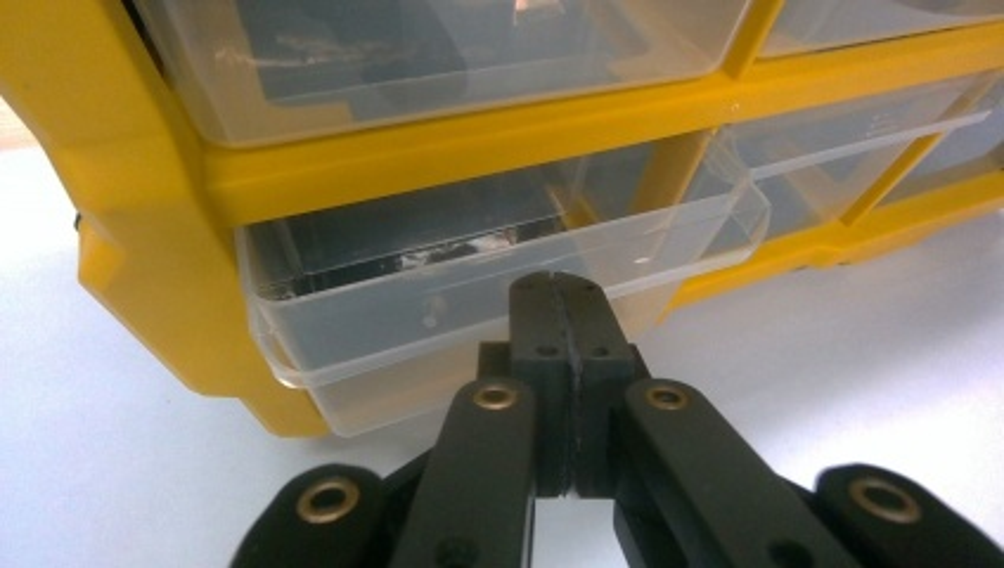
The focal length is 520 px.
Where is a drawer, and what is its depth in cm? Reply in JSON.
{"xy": [361, 297], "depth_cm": 8.5}
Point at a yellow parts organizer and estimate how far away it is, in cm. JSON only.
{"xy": [164, 190], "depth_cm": 8.0}
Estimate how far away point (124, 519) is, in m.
0.162
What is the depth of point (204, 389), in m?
0.126
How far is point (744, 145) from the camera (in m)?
0.139
